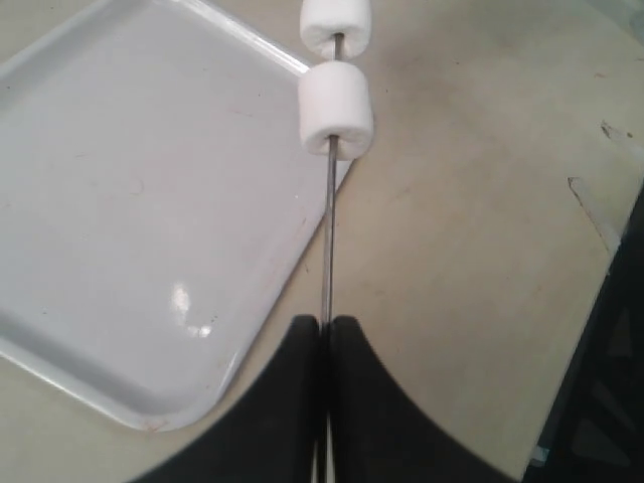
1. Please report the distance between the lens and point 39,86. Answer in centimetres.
28.4 cm
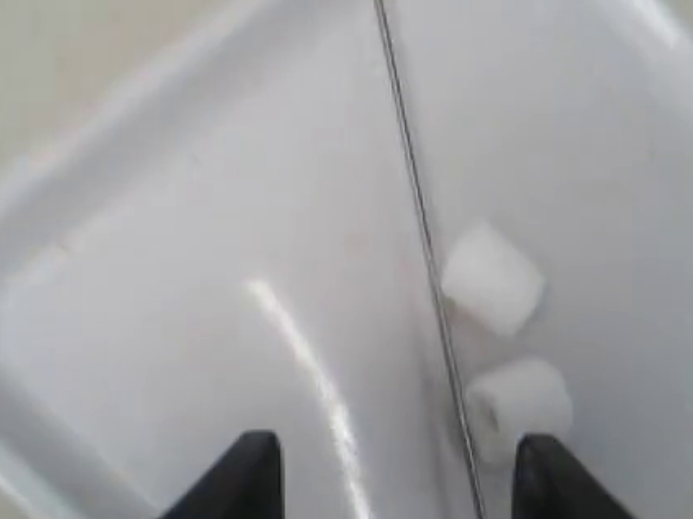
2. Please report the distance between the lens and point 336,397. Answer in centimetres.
20.7 cm
